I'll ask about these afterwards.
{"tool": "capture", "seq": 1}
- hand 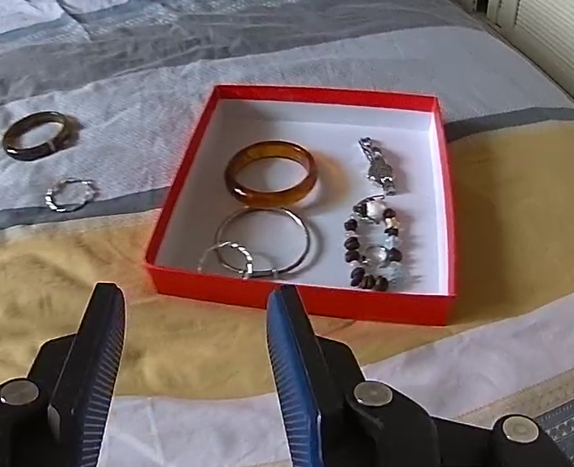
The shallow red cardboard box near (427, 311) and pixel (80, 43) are 54 centimeters apart.
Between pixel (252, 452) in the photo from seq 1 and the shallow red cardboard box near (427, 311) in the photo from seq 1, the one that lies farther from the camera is the shallow red cardboard box near (427, 311) in the photo from seq 1.
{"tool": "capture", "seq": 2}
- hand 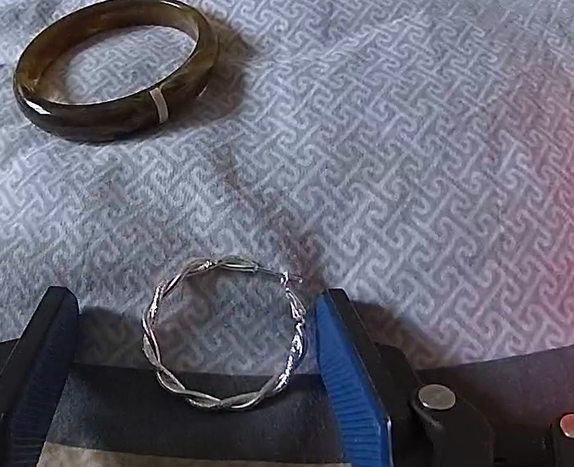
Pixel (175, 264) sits 12 centimeters from the camera.
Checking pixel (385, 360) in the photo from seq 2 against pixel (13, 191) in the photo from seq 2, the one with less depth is pixel (385, 360) in the photo from seq 2.
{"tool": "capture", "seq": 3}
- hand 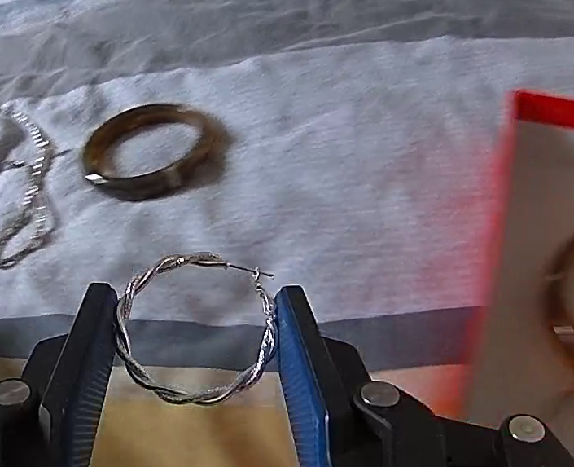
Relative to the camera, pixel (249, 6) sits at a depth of 37 centimeters.
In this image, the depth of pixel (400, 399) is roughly 8 centimeters.
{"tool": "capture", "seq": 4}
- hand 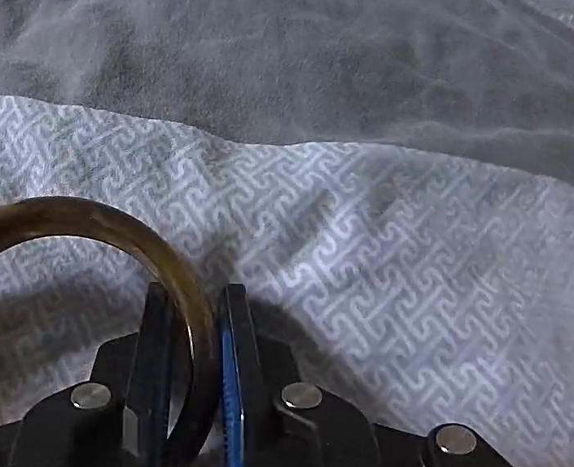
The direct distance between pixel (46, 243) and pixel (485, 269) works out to 12 centimeters.
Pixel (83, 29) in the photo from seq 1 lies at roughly 62 centimeters from the camera.
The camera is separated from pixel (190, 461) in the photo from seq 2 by 10 centimeters.
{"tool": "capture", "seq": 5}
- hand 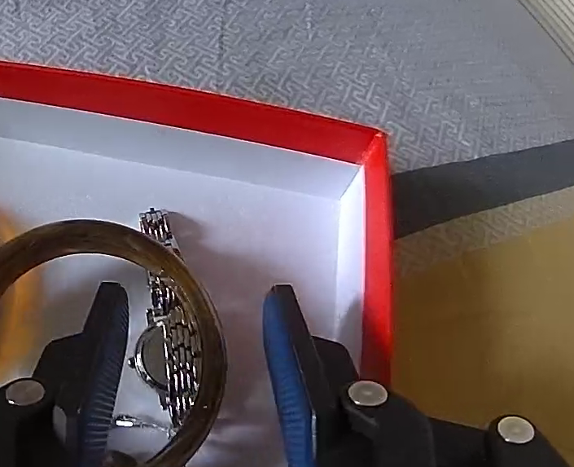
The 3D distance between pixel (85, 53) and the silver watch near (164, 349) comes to 12 centimeters.
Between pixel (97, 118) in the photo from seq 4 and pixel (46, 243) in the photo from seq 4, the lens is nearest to pixel (46, 243) in the photo from seq 4.
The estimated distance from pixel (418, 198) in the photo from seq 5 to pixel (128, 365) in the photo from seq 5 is 11 centimeters.
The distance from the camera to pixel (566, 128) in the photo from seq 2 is 14 centimeters.
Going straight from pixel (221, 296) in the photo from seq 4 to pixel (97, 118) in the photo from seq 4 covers 7 centimeters.
